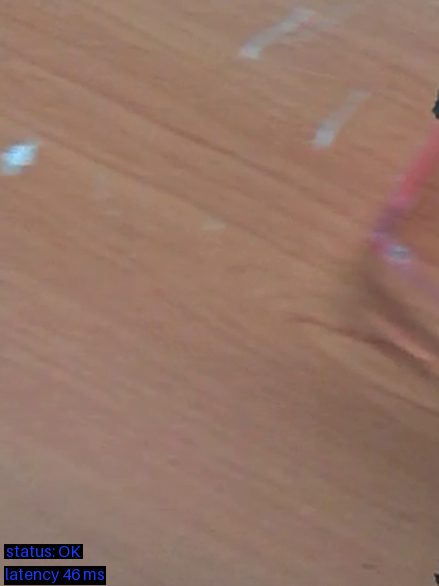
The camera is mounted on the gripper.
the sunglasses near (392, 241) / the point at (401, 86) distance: 4.3 centimeters
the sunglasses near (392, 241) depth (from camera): 19.9 centimeters
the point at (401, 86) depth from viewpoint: 19.3 centimeters
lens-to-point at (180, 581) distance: 22.7 centimeters
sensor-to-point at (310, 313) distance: 20.6 centimeters
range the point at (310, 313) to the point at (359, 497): 6.2 centimeters
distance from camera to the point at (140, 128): 20.7 centimeters
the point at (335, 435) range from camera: 21.1 centimeters
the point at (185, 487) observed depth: 22.2 centimeters
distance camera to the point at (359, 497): 21.2 centimeters
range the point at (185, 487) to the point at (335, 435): 5.3 centimeters
